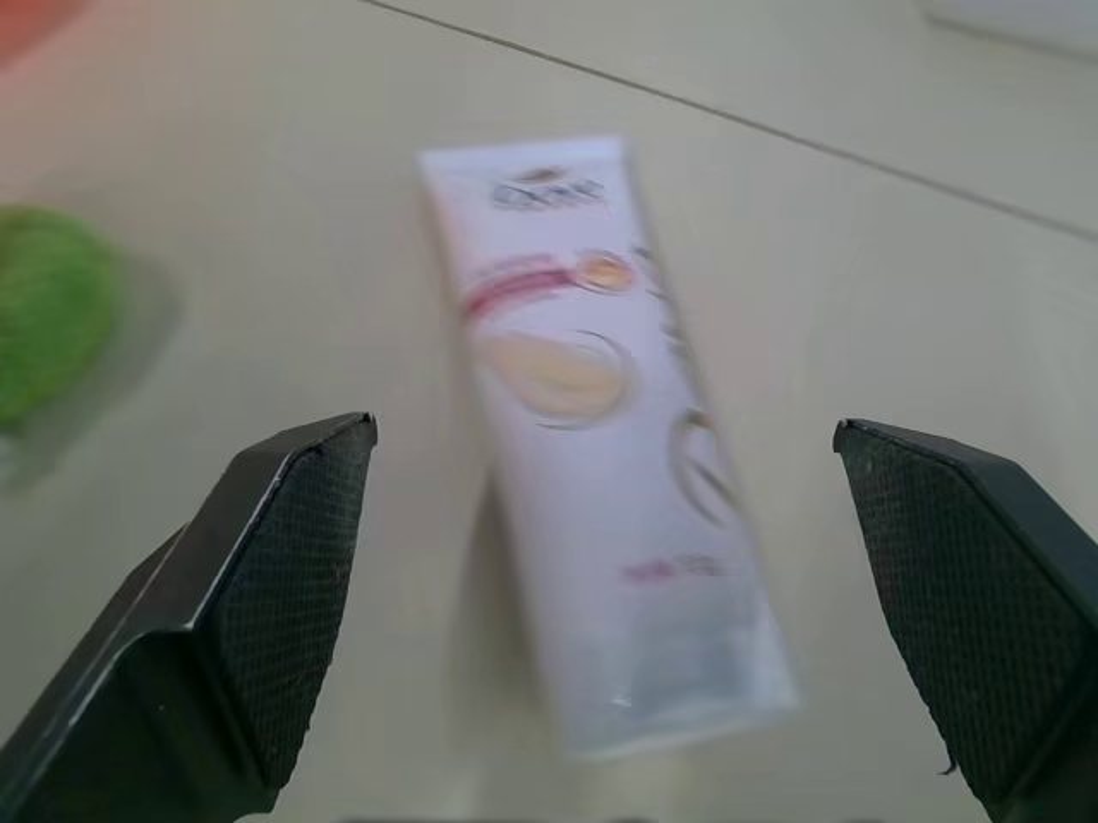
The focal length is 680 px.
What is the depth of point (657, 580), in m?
0.125
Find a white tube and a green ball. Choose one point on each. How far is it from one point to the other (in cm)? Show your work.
White tube: pixel (657, 642), depth ~ 12.2 cm
Green ball: pixel (59, 283), depth ~ 14.2 cm
Difference in the image plane ~ 14.0 cm
Depth difference = 14.2 - 12.2 = 2.0 cm
Total distance = sqrt(difference in the image plane**2 + depth difference**2) = sqrt(14.0**2 + 2.0**2) = 14.1 cm
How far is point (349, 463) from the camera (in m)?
0.090
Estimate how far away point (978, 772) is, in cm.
6.8
